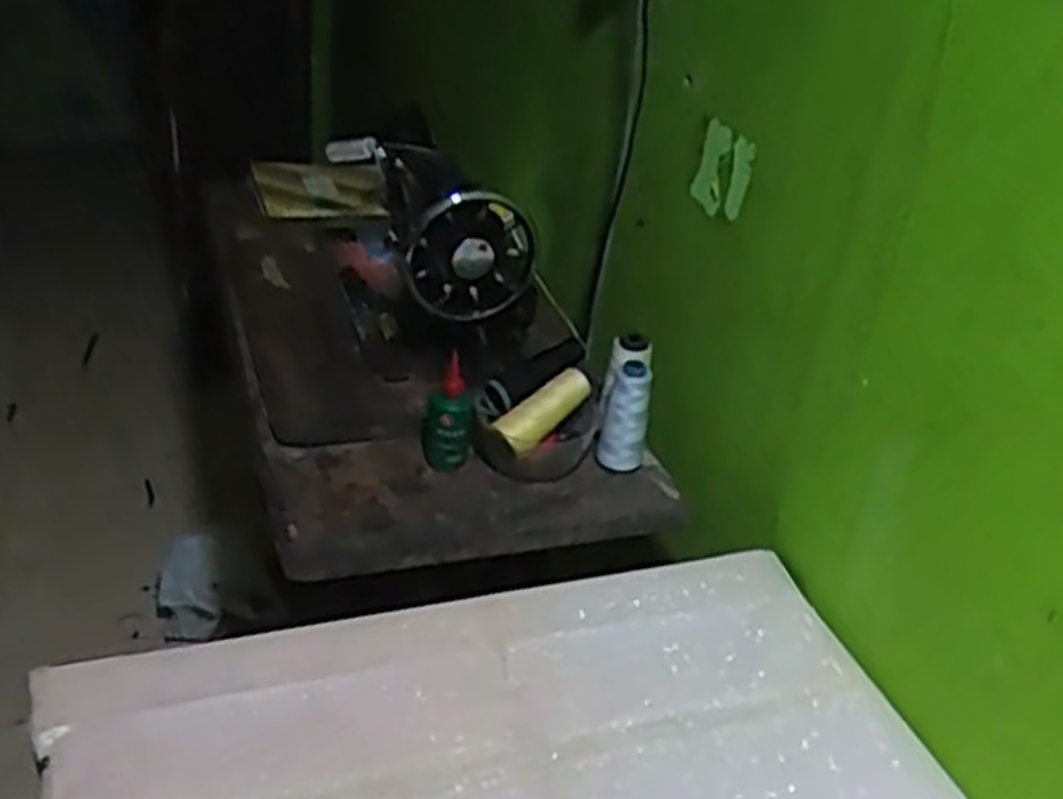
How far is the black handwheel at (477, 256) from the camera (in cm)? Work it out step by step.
Endpoints: (403, 256), (535, 256)
True size ≈ 13.3 cm
Size in pixels = 535 − 403 = 132 px
Focal length ≈ 1050 px
Depth = focal length × true size ÷ size in pixels = 1050 × 13.3 ÷ 132 = 105.8 cm
